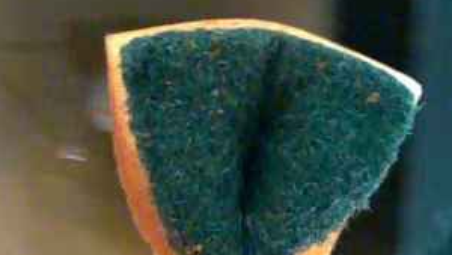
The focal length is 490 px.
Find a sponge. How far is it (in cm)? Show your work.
Position in the image: (262, 116)
Endpoints: (127, 198), (381, 179)
Apparent span = √((381 - 127)² + (198 - 179)²) = 255 px
True span ≈ 5.0 cm
Distance from the camera = focal length × true span / apparent span = 490 × 5.0 / 255 = 9.6 cm
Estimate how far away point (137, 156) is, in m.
0.09
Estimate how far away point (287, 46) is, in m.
0.09
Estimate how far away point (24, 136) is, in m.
0.12
